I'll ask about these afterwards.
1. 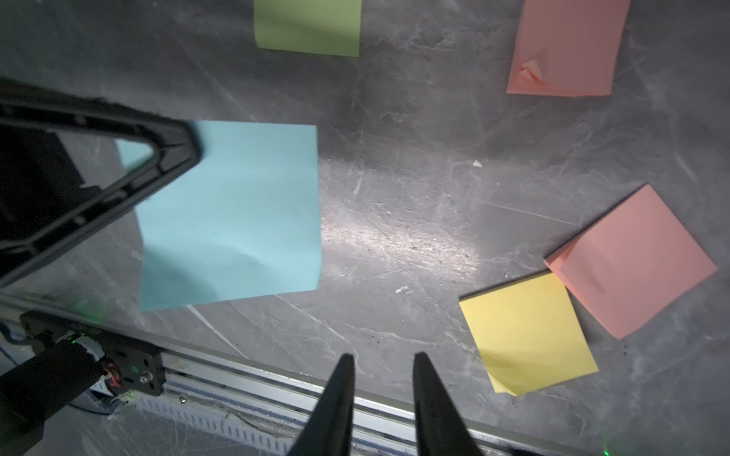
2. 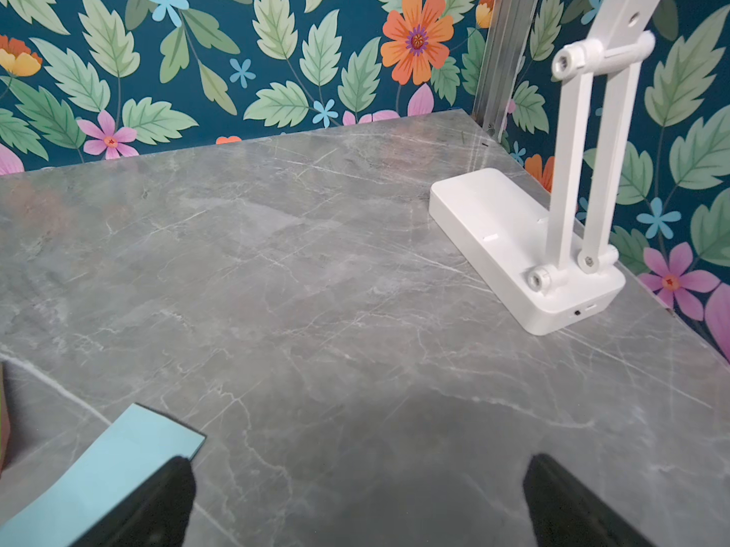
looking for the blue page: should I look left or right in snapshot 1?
left
